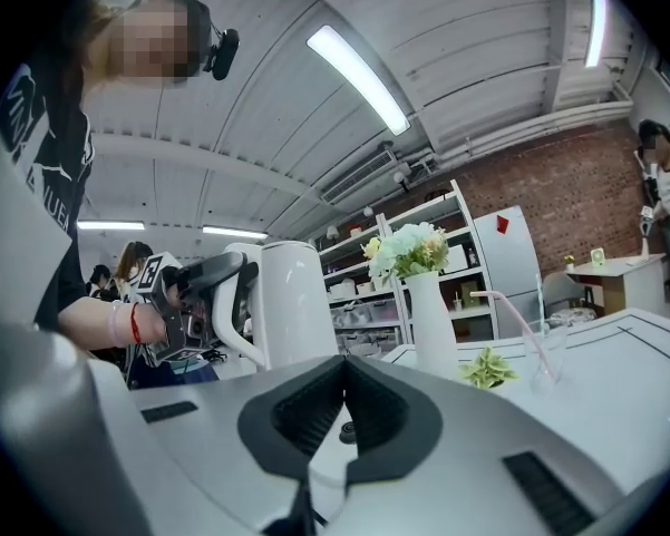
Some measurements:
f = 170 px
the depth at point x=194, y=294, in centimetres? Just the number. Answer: 19.1
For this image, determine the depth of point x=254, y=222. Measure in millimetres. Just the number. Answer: 3289
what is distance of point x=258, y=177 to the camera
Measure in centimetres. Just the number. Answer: 194.7
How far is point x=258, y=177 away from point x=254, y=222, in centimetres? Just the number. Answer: 151.6
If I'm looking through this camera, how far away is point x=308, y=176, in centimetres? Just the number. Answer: 237.1
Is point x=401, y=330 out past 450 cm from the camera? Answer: no
